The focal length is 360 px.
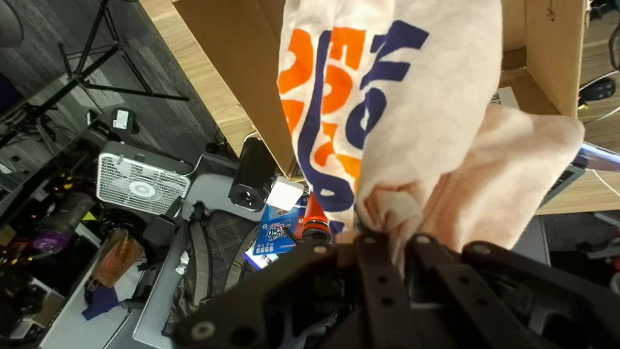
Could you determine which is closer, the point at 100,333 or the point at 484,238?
the point at 484,238

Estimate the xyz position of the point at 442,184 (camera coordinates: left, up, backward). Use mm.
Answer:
(-58, -4, -157)

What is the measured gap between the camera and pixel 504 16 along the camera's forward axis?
2.084 feet

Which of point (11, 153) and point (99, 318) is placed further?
point (99, 318)

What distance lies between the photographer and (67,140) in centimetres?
233.1

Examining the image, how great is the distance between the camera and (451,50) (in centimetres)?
14.2

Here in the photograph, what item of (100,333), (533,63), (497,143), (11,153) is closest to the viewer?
(497,143)

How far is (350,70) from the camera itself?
0.166m

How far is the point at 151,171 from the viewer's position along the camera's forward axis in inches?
83.79

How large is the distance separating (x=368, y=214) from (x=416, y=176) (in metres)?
0.024

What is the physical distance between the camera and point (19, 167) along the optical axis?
115.20 inches

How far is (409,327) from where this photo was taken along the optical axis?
0.077m

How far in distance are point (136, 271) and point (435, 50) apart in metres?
3.256

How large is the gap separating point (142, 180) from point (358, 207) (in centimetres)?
232.3

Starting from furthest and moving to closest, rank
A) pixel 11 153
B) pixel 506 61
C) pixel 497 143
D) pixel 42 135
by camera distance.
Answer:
pixel 11 153 → pixel 42 135 → pixel 506 61 → pixel 497 143

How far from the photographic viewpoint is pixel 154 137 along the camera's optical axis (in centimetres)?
210.6

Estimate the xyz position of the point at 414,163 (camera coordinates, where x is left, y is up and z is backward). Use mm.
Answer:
(-41, 5, -141)

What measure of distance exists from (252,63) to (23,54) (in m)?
1.891

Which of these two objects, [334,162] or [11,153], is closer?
[334,162]

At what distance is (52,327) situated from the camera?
2288 millimetres

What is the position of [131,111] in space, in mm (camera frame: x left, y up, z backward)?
(1004, 360, -1978)

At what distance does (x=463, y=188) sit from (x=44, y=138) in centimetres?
307.8

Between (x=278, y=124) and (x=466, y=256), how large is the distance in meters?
0.568
